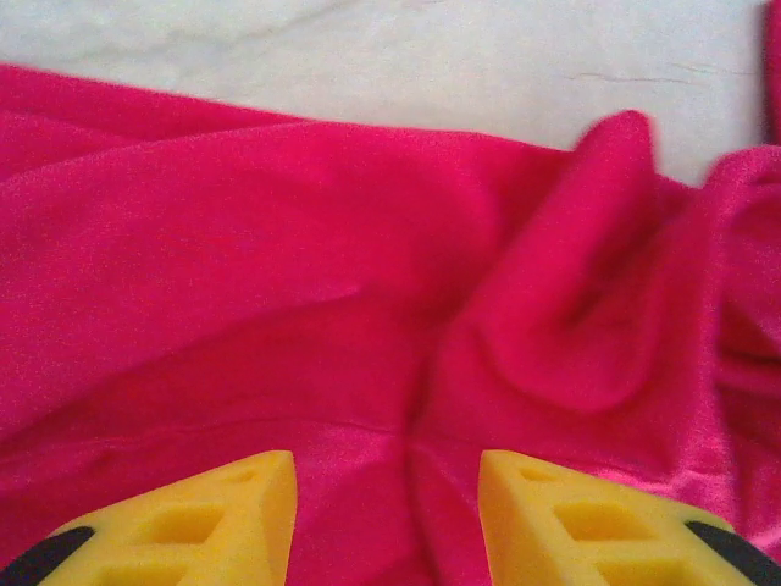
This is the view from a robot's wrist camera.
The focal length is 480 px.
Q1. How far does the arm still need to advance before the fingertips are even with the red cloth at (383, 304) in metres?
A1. Approx. 0.058 m.

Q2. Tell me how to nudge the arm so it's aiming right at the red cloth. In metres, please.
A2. Left: 0.001 m; up: 0.008 m.

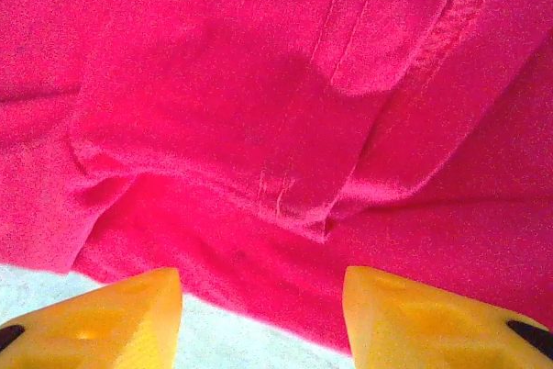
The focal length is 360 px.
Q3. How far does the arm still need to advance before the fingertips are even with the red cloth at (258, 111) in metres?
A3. Approx. 0.038 m.

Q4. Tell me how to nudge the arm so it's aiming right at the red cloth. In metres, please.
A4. Left: 0.001 m; up: 0.034 m.

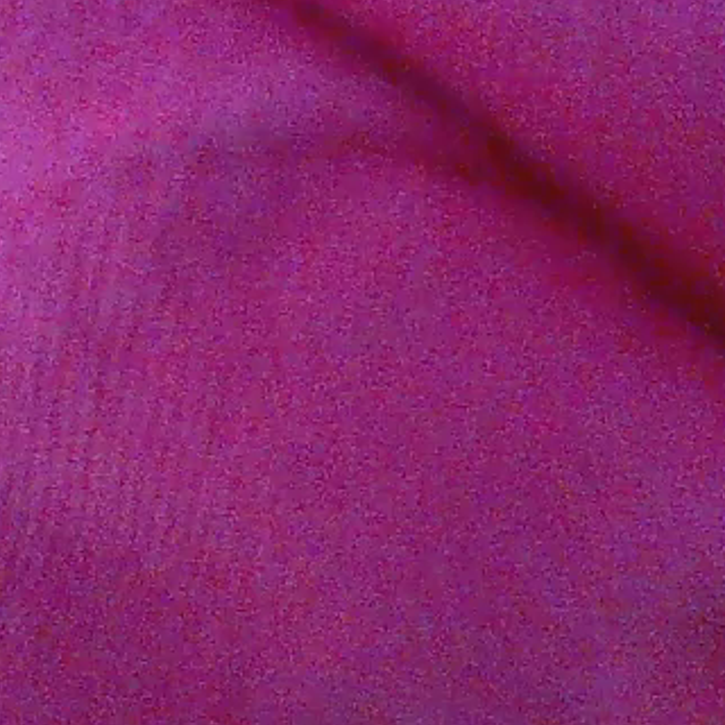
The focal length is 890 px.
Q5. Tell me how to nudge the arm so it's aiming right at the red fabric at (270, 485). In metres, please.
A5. Left: 0.004 m; up: 0.037 m.

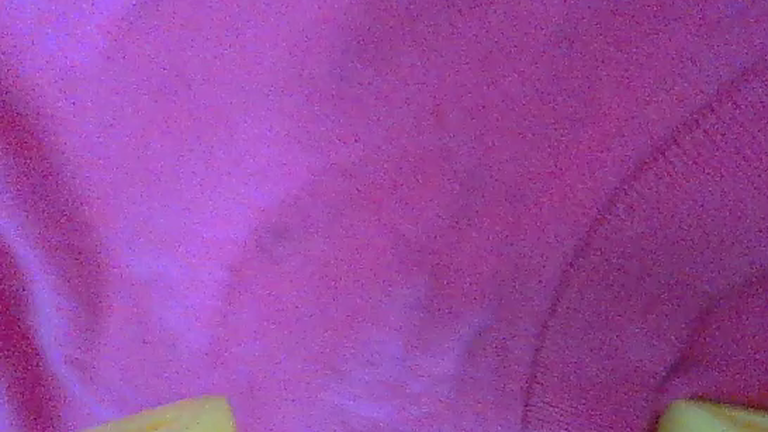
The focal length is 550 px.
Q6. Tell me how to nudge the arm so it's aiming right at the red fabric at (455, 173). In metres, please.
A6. Right: 0.000 m; up: 0.036 m.

